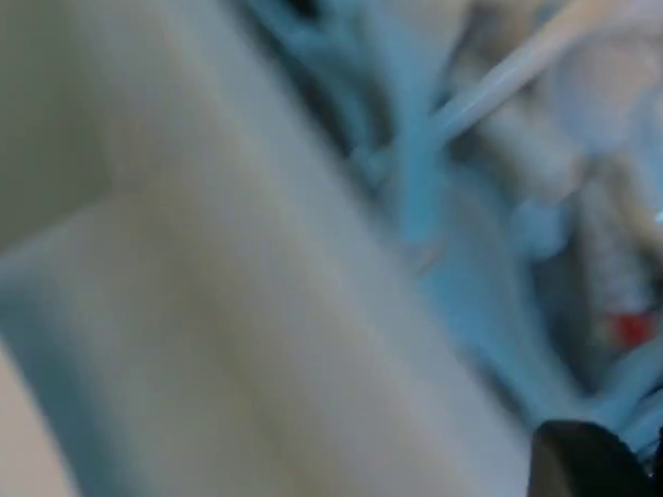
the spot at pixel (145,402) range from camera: 41.0 cm
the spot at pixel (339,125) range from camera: 36.5 cm
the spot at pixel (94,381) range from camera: 41.6 cm
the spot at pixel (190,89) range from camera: 30.8 cm
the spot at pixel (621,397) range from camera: 32.6 cm
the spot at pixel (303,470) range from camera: 37.0 cm
